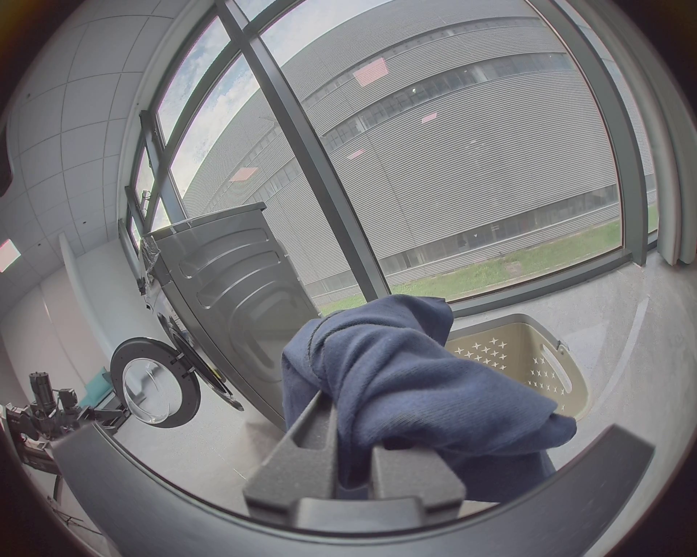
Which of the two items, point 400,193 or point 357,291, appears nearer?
point 400,193

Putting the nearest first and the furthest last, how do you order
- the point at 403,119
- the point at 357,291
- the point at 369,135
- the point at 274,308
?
the point at 274,308, the point at 403,119, the point at 369,135, the point at 357,291

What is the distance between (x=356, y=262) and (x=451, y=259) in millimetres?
465

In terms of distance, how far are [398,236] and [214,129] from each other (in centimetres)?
142.8

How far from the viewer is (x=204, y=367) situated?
622mm

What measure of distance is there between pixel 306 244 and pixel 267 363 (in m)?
0.75

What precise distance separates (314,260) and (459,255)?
785 mm

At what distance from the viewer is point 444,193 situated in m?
0.73

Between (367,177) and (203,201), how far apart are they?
135.6cm

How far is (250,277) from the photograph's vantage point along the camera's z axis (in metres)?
0.50

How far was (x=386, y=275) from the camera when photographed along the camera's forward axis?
1.00 m

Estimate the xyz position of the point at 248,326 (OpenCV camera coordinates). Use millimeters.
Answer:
(-263, 130, 452)

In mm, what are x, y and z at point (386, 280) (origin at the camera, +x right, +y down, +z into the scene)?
(205, 17, 1015)

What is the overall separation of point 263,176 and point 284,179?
6.58 inches

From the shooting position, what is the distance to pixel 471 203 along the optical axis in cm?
70.4

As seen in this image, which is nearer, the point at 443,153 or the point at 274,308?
the point at 274,308

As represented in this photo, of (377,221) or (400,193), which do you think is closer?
(400,193)

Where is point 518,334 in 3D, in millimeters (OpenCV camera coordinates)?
(356, 120, 299)

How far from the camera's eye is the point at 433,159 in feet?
2.22

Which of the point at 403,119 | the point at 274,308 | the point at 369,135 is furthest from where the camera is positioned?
the point at 369,135

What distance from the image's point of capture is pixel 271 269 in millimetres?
565

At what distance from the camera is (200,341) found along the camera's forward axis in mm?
340

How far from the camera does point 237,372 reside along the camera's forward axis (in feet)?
1.28
